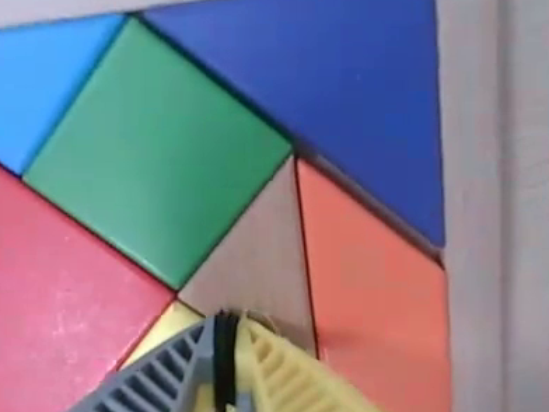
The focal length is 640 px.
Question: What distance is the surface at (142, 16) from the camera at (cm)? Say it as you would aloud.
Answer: eleven centimetres

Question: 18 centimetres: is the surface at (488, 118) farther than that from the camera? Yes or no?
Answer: no

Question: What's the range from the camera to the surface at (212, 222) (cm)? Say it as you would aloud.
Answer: twelve centimetres

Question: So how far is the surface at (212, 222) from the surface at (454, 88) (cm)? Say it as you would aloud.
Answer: five centimetres

